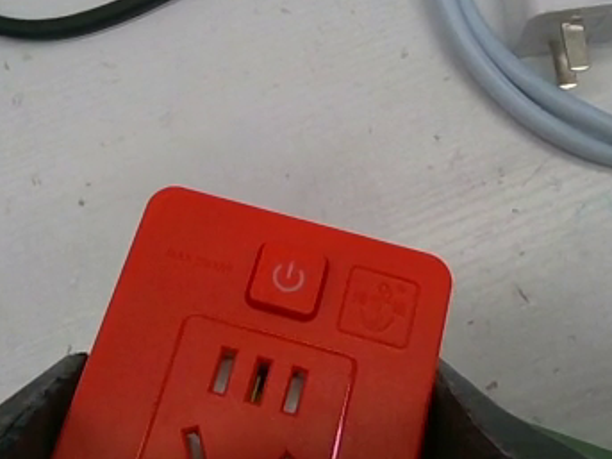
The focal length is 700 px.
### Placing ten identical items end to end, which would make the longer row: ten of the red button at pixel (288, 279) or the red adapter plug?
the red adapter plug

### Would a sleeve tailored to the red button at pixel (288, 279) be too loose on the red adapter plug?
no

